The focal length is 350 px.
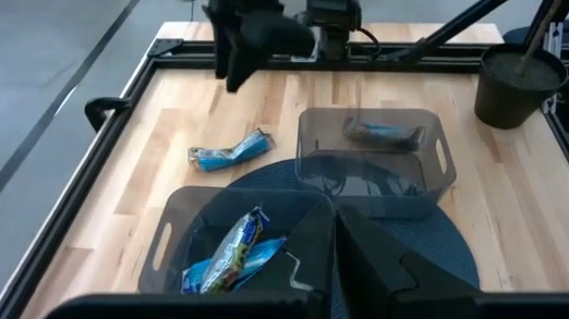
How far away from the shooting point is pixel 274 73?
69.6cm

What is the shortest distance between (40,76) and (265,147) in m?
2.21

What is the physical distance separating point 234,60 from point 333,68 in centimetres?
35.8

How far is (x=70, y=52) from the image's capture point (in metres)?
2.31

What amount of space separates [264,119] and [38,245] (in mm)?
368

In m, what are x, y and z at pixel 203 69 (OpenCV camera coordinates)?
(-0.162, -0.182, 0.716)

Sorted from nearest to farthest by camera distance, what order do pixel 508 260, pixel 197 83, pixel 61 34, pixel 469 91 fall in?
1. pixel 508 260
2. pixel 469 91
3. pixel 197 83
4. pixel 61 34

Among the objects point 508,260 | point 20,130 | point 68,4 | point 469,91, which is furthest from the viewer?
point 68,4

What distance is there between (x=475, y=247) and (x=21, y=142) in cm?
211.2

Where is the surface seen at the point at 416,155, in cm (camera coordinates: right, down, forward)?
(20.5, -0.7, 53.5)

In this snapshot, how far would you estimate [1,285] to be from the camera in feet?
4.44

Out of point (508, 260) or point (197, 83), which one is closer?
point (508, 260)

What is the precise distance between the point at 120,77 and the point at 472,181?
6.872 ft

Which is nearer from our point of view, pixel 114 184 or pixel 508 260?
pixel 508 260

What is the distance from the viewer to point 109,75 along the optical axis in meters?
2.13

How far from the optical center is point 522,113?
524 millimetres

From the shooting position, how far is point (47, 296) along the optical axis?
0.44 metres

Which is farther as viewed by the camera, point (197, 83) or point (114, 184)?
point (197, 83)

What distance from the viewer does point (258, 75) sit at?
0.69 meters

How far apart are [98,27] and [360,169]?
2.59m

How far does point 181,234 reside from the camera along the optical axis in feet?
1.48

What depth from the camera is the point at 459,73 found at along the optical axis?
2.155ft

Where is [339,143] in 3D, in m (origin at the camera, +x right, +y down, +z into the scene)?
(0.087, -0.026, 0.553)
